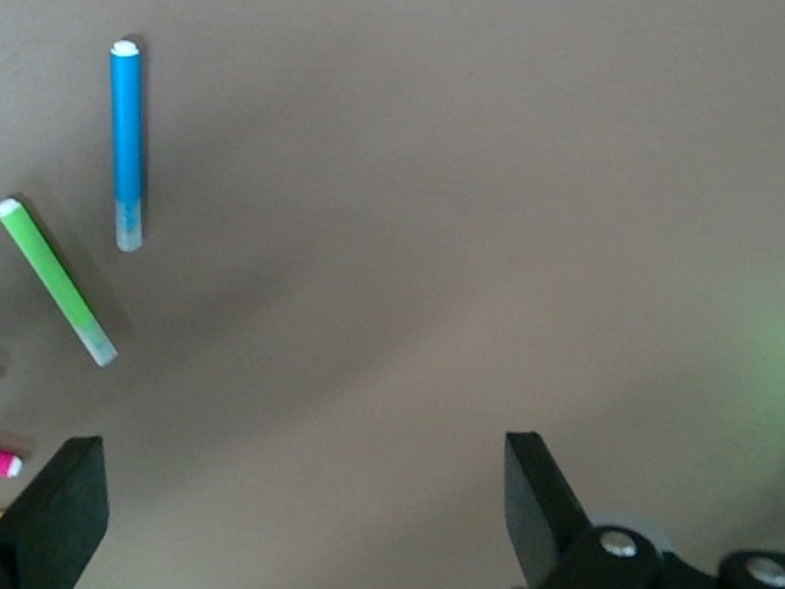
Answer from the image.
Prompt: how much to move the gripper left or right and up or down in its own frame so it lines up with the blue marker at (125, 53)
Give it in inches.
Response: left by 4.4 in and up by 4.5 in

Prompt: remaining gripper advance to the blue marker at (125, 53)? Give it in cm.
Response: 23.0 cm

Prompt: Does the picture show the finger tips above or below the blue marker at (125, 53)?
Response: below

